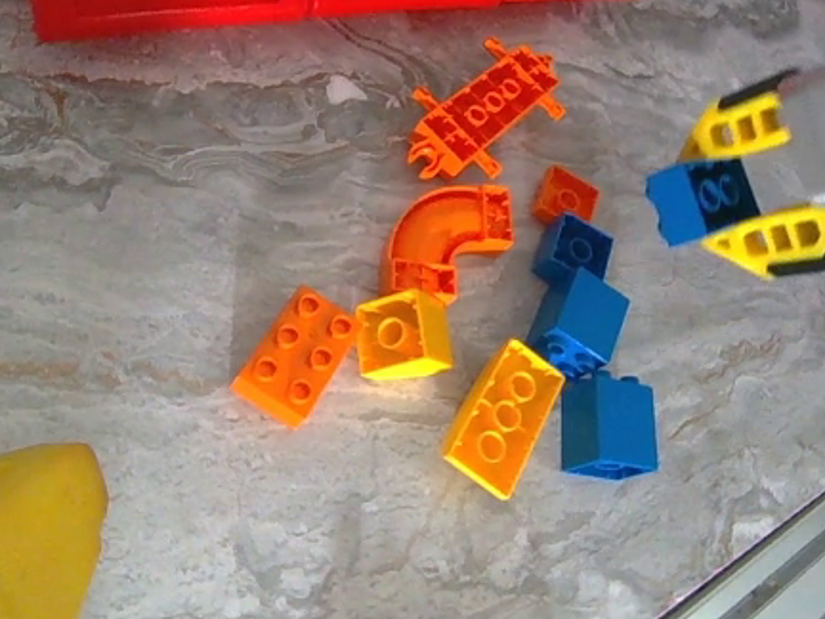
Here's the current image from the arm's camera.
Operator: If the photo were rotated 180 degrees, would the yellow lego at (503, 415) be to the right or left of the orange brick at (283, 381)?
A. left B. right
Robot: A. left
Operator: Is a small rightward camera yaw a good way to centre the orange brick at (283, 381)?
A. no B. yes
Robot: A. no
